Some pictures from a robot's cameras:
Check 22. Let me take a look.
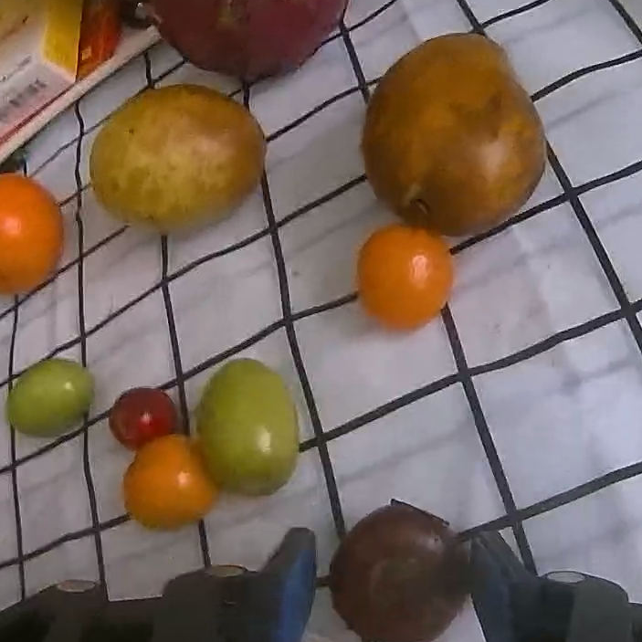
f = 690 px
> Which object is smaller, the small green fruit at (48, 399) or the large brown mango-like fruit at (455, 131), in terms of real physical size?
the small green fruit
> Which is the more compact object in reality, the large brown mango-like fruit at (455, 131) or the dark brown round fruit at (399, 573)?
the dark brown round fruit
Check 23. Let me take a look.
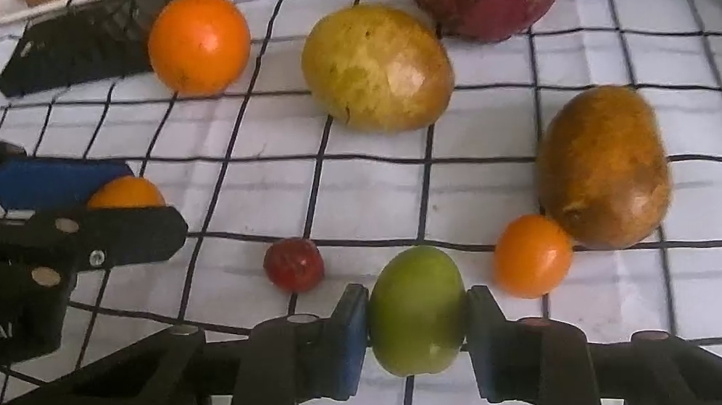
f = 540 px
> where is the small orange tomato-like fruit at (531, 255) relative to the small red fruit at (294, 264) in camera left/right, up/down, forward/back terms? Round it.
right: 8 centimetres, up: 1 centimetre, back: 1 centimetre
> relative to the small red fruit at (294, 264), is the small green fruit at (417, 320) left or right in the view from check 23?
right
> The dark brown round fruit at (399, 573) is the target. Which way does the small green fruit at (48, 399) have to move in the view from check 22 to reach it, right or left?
right
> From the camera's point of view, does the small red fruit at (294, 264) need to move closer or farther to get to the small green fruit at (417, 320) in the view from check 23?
closer
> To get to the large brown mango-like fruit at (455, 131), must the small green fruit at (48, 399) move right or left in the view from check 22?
right
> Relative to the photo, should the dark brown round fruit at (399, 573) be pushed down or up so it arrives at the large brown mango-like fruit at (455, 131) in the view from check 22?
up
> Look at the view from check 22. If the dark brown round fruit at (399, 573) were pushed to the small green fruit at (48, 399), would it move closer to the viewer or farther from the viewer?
farther
